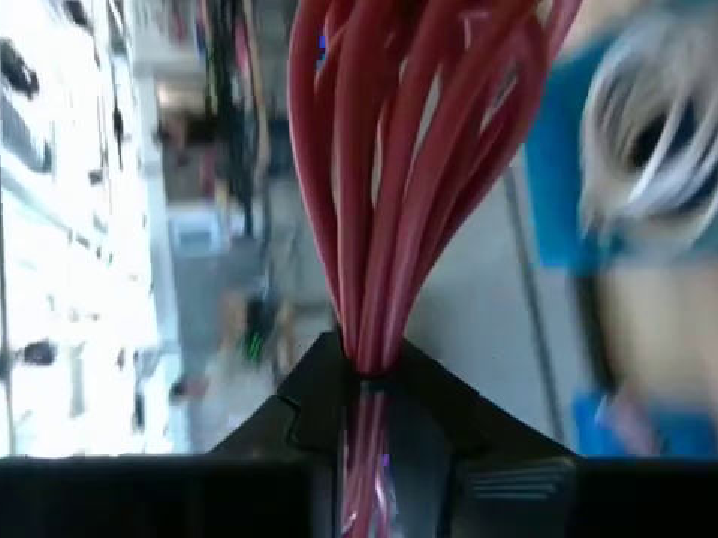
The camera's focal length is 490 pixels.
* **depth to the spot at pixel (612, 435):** 18.0 inches
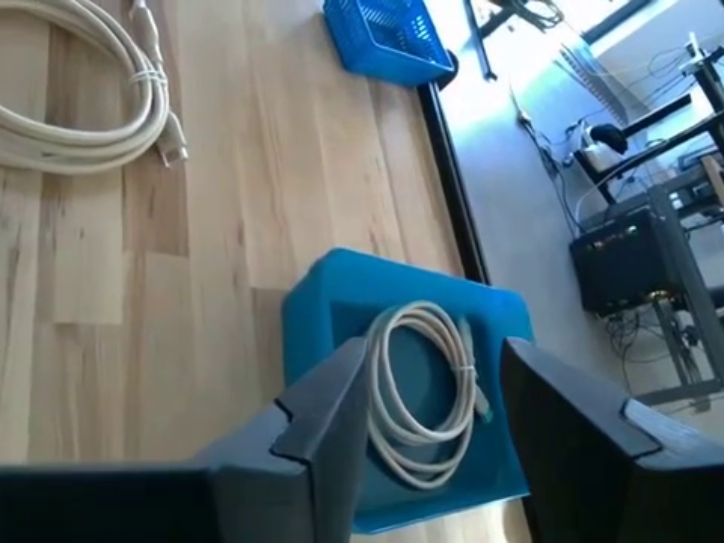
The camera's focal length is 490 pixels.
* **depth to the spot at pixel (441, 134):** 24.7 inches
